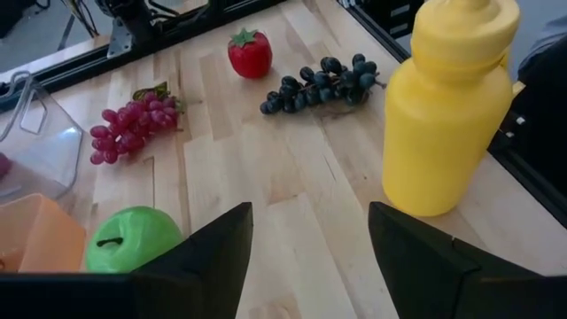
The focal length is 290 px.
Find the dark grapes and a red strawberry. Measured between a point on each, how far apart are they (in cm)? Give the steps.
Dark grapes: pixel (323, 79), depth ≈ 35.5 cm
Red strawberry: pixel (250, 53), depth ≈ 39.9 cm
Difference across the image ≈ 10.8 cm
Depth difference = 39.9 - 35.5 = 4.4 cm
Straight-line distance = √(difference across the image² + depth difference²) = √(10.8² + 4.4²) = 11.7 cm
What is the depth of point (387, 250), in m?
0.090
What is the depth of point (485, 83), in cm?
15.8
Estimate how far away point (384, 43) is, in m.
0.424
